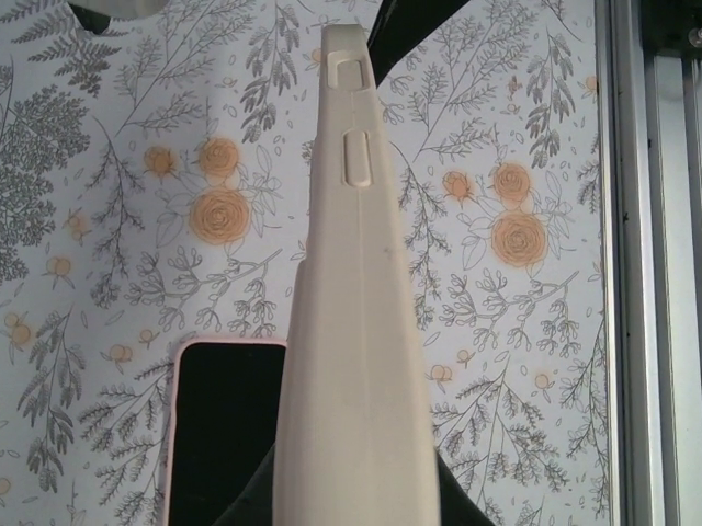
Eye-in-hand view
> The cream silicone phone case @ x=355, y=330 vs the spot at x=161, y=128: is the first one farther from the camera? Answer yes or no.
no
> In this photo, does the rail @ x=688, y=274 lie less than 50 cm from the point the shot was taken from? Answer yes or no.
yes
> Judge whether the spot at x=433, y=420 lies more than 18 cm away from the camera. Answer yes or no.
yes
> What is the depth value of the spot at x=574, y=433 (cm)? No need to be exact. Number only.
31
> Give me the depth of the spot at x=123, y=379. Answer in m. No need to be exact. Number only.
0.29
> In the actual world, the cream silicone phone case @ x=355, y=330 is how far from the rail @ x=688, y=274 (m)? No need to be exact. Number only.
0.36
